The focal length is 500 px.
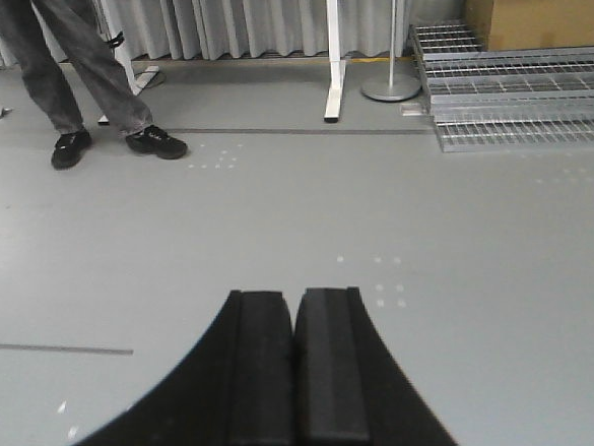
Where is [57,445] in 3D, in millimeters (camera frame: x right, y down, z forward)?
(-492, 456, 1057)

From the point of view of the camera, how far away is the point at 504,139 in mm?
1868

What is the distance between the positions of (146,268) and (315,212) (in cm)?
54.4

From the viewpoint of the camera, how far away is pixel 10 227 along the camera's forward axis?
168.4 cm

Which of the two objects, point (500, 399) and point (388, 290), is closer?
point (500, 399)

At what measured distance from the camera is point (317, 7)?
2.516 metres

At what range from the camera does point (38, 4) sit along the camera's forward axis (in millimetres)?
1636

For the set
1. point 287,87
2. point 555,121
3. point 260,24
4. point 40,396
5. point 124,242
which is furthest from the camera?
point 260,24

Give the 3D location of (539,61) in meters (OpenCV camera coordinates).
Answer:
(0.979, -0.653, 2.013)

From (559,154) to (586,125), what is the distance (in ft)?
0.827

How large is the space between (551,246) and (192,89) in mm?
1786

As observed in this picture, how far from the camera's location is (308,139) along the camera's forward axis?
6.545ft

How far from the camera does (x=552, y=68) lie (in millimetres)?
1999

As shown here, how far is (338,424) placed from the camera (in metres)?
0.094

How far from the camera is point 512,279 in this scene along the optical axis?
132.6cm

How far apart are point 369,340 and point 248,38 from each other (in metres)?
2.750

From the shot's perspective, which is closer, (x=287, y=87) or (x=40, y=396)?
(x=40, y=396)

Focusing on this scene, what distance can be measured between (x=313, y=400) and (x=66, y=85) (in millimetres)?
2122

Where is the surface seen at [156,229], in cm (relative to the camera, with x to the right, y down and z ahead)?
(-45.0, 1.9, 161.2)

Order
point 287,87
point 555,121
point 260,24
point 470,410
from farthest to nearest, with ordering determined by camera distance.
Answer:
point 260,24 → point 287,87 → point 555,121 → point 470,410

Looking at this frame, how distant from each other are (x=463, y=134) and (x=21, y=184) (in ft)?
5.524

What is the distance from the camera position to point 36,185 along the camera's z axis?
1883mm

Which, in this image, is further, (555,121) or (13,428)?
(555,121)
